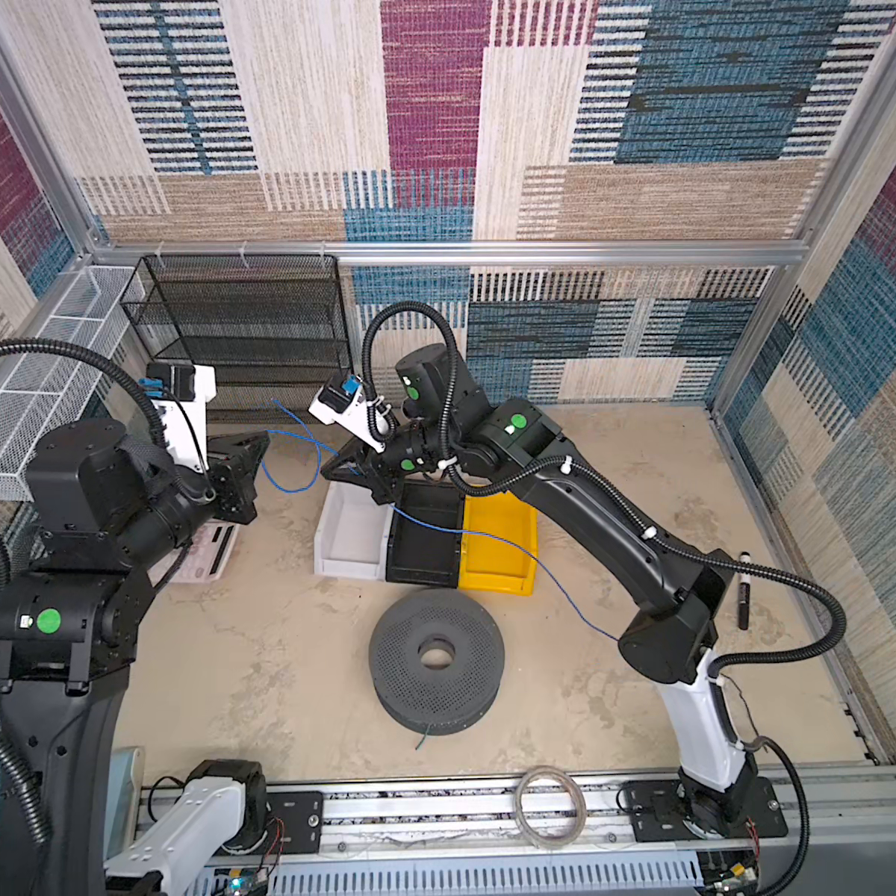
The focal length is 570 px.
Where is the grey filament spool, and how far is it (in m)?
(418, 697), 0.784 m
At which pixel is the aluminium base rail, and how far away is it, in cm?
(536, 838), 71.2 cm
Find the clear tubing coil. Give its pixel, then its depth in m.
(539, 841), 0.708 m
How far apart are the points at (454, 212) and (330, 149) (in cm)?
21.8
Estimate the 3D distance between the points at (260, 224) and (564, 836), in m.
1.012
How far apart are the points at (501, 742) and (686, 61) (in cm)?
98.5
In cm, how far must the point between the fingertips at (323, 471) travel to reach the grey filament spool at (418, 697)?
34.5
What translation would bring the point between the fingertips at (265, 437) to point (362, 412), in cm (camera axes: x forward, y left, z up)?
2.3, -9.8, 2.8
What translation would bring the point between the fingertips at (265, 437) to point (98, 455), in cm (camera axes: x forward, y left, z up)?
-20.4, 5.4, -2.2
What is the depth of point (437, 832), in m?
0.733
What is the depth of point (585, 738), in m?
0.814
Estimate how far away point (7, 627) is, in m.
0.359
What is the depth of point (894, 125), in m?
0.814
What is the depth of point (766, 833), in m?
0.735
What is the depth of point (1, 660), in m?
0.357
